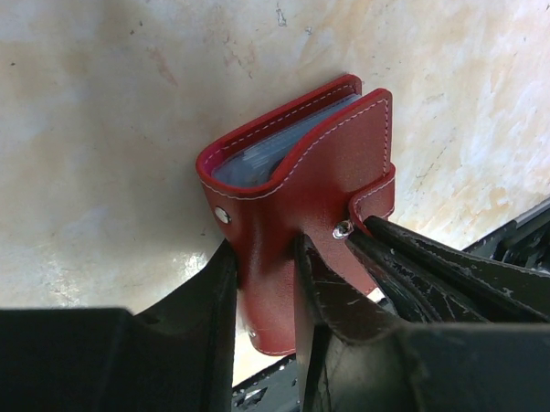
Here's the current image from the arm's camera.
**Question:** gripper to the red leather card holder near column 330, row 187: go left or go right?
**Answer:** right

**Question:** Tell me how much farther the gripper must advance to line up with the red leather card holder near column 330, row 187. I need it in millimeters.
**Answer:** 9 millimeters

